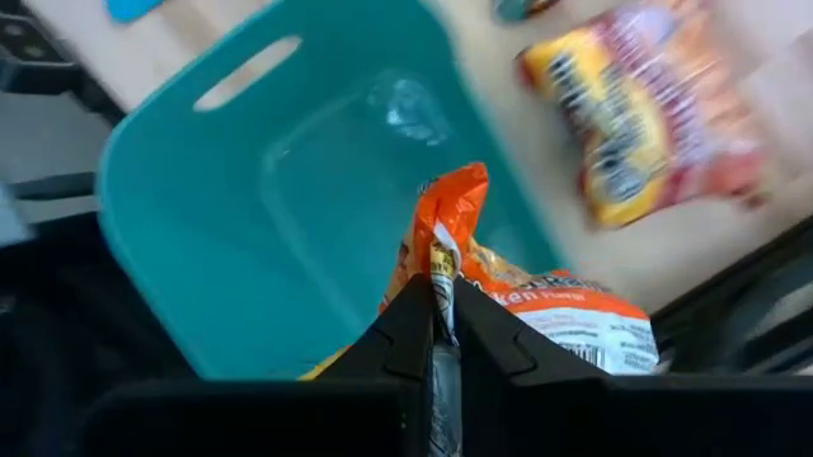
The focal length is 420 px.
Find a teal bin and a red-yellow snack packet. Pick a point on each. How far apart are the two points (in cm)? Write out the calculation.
Teal bin: at (258, 189), depth ≈ 30.1 cm
Red-yellow snack packet: at (633, 71), depth ≈ 21.9 cm
Gap in the image plane ≈ 23.5 cm
Depth gap = 30.1 - 21.9 = 8.2 cm
Straight-line distance = √(gap in the image plane² + depth gap²) = √(23.5² + 8.2²) = 24.9 cm
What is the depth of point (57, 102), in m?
0.302
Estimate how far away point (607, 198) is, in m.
0.221
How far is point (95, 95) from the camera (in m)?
0.310
